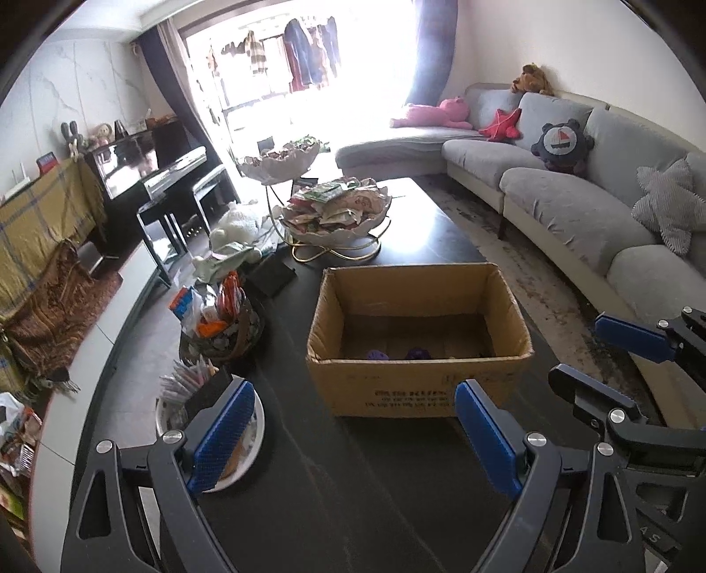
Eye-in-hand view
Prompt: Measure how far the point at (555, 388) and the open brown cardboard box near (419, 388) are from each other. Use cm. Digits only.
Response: 17.6

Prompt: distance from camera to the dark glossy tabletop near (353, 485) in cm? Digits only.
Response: 29.4

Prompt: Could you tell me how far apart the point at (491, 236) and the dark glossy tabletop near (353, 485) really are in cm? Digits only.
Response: 140.0

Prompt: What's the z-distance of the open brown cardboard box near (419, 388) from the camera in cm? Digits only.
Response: 27.2

